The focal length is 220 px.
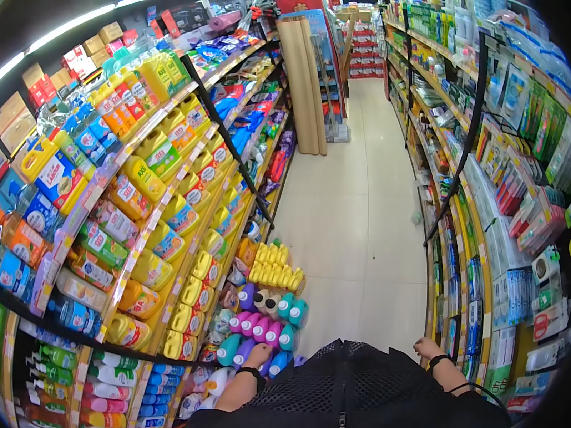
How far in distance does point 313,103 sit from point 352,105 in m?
0.947

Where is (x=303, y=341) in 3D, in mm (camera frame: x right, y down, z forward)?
(134, 821, 1245)

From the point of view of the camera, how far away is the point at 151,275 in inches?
30.13

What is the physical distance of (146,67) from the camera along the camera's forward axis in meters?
0.590

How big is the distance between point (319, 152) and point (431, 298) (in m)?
1.726

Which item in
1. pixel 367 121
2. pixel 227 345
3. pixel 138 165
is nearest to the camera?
pixel 138 165

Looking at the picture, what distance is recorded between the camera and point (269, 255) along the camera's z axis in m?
1.496

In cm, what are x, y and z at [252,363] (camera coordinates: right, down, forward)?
(-8.5, 43.9, 53.2)

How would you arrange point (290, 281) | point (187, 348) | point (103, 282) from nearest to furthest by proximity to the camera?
point (103, 282), point (187, 348), point (290, 281)

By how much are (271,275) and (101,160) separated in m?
1.181

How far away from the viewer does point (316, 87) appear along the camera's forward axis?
5.901ft

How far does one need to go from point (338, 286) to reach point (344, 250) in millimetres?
264

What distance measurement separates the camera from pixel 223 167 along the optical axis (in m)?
1.188

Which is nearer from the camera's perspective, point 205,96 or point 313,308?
point 205,96

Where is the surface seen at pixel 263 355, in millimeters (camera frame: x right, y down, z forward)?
(-59, 437, 575)

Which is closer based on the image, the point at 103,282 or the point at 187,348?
the point at 103,282

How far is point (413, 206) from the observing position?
1549 millimetres

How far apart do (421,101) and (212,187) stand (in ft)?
5.023

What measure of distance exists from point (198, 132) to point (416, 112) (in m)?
1.661

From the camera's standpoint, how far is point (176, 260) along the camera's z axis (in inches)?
34.80

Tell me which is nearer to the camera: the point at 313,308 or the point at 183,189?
the point at 183,189

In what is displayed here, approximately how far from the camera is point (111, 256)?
22.23 inches

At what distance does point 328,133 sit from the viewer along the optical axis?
2220 millimetres
